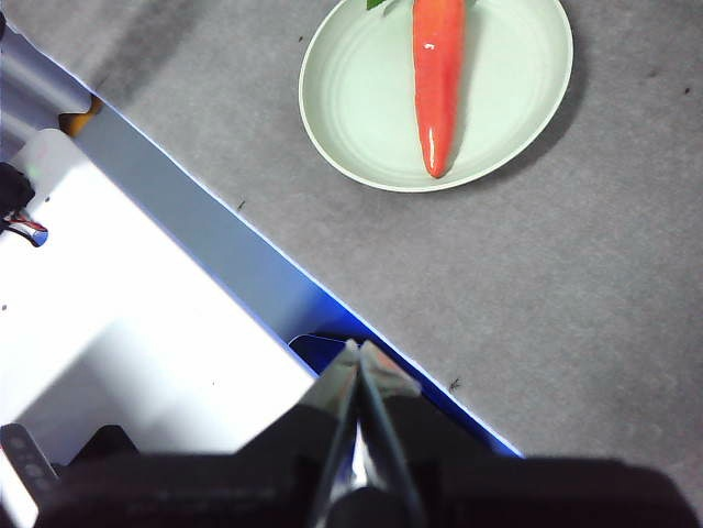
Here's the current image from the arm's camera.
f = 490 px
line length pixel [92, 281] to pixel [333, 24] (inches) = 12
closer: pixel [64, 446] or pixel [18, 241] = pixel [64, 446]
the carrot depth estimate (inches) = 14
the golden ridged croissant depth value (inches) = Not visible
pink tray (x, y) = Pink tray not found
